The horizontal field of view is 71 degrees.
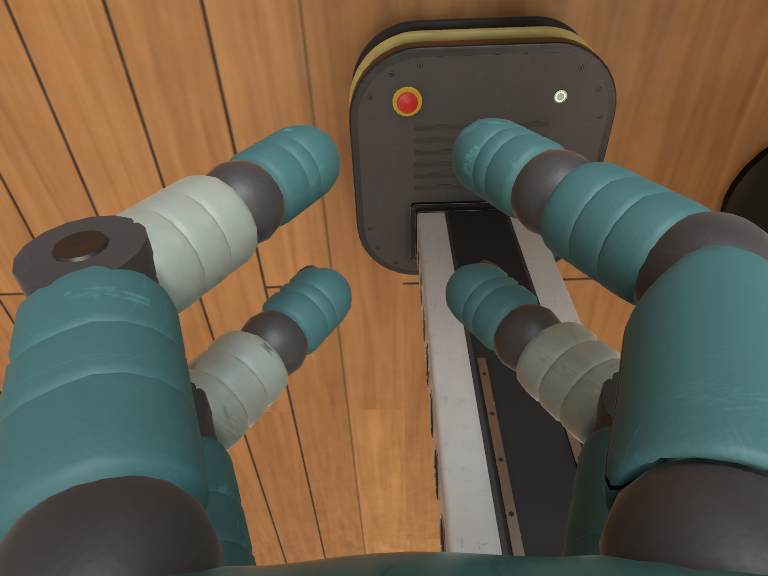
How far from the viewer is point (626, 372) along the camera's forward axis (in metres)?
0.062

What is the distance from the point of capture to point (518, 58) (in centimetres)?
81.8

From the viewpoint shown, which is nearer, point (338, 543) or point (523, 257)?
point (523, 257)

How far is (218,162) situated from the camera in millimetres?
1191

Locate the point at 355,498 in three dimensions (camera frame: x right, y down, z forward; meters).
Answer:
(-0.110, 0.815, 2.081)

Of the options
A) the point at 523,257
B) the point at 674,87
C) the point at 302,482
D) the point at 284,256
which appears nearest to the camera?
the point at 523,257

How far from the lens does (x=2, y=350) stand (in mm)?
1563

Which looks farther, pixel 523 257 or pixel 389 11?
pixel 389 11

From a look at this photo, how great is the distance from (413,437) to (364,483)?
335mm

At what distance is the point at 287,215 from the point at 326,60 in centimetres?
104.9

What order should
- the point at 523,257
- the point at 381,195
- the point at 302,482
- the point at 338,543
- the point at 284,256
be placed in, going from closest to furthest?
1. the point at 523,257
2. the point at 381,195
3. the point at 284,256
4. the point at 302,482
5. the point at 338,543

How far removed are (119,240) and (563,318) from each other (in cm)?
72.3

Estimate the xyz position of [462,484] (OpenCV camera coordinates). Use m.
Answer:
(0.080, 0.201, 0.551)

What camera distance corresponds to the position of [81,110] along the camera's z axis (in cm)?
111.6

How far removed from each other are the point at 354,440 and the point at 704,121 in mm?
1368

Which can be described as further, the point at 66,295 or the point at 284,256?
the point at 284,256

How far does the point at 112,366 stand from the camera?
0.187ft

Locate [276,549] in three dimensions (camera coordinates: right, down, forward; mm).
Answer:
(-469, 1141, 2346)

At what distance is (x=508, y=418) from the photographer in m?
0.612

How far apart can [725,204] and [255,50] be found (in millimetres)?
1093

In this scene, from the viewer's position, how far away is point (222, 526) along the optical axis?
0.274 feet

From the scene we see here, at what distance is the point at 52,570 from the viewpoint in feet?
0.133
